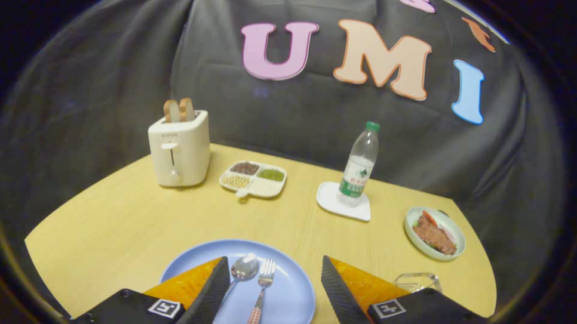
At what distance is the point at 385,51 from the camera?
0.497m

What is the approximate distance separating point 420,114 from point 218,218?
697 millimetres

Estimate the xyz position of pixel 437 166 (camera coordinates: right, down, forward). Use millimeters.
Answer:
(552, -3, 573)

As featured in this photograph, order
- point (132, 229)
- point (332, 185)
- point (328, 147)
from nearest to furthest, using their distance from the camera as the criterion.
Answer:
1. point (132, 229)
2. point (332, 185)
3. point (328, 147)

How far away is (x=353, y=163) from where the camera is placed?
41.4 centimetres

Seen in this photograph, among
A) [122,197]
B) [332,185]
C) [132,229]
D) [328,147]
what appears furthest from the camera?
[328,147]

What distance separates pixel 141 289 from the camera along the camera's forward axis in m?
0.159

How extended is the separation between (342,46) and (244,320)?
810mm

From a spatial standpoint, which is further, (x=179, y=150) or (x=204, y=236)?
(x=179, y=150)

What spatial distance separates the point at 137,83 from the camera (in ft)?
1.952

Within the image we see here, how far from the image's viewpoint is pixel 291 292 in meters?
0.209

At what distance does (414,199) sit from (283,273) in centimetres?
50.6

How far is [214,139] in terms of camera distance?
77.8 centimetres

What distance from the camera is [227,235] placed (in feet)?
1.016

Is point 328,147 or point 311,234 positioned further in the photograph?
point 328,147

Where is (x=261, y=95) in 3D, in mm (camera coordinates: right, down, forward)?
(-95, -276, 666)

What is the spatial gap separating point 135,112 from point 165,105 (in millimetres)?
460

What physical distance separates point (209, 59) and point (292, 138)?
0.510 metres

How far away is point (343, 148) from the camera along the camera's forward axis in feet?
2.185

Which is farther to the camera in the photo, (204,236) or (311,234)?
(311,234)

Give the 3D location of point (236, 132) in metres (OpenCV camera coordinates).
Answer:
(-0.200, -0.135, 0.742)

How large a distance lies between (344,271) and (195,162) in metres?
0.404

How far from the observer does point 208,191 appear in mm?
424
